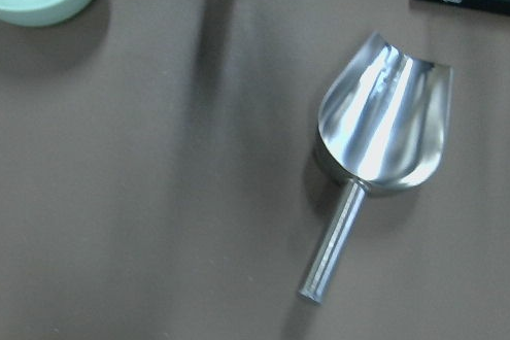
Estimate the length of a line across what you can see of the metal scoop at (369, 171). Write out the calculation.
True size ~ 7.6 cm
Endpoints: (320, 164), (423, 180)
Apparent size = sqrt((423 - 320)**2 + (180 - 164)**2) = 104 px
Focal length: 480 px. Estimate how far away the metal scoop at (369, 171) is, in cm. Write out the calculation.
Depth = focal length * true size / apparent size = 480 * 7.6 / 104 = 35.1 cm
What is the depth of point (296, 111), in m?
0.40
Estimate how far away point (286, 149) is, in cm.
39.3
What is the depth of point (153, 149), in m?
0.39
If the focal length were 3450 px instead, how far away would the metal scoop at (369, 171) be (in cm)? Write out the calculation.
Depth = focal length * true size / apparent size = 3450 * 7.6 / 104 = 252.1 cm
